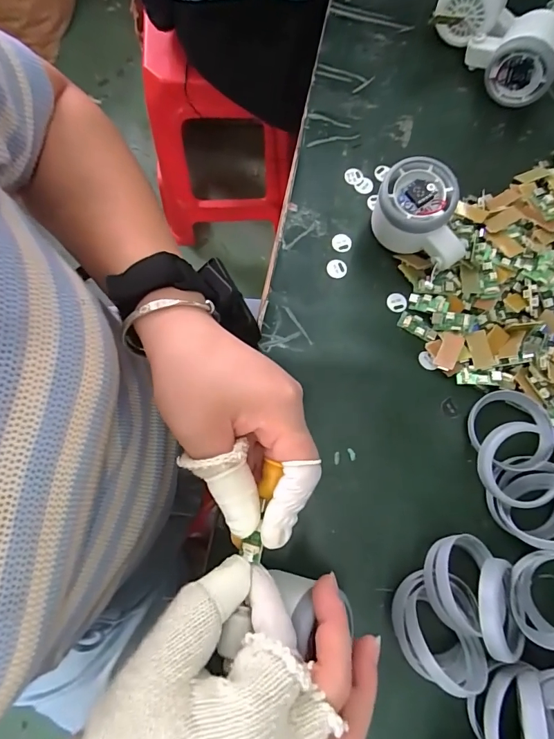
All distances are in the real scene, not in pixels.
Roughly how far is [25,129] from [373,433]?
0.297 metres

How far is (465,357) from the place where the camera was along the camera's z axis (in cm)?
32.5

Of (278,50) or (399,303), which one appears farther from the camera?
(278,50)

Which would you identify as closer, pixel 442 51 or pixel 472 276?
pixel 472 276

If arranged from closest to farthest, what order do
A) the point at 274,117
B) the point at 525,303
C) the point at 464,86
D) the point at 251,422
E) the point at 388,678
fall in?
the point at 251,422 < the point at 388,678 < the point at 525,303 < the point at 464,86 < the point at 274,117

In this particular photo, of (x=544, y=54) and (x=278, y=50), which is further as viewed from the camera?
(x=278, y=50)

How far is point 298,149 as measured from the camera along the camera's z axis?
0.378 m

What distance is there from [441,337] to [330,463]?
0.136 metres

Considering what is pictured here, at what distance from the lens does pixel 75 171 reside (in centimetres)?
25.8

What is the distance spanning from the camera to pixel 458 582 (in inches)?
11.36

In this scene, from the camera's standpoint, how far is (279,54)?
74.0cm

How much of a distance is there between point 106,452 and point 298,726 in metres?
0.184

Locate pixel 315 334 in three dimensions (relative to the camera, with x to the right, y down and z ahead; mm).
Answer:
(31, -28, 329)

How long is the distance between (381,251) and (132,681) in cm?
33.3

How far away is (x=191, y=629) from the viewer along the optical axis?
0.194 metres

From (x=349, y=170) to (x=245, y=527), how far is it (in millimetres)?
316

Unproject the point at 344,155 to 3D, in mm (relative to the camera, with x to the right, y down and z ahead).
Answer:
(64, -200, 380)

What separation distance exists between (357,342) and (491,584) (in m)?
0.189

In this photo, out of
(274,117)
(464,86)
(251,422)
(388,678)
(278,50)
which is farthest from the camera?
(274,117)

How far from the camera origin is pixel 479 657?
26.8 centimetres

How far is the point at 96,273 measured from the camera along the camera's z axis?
0.261 meters

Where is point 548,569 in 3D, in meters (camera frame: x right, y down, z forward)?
(0.199, 0.147, 0.302)

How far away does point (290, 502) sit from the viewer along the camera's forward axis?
0.707 ft
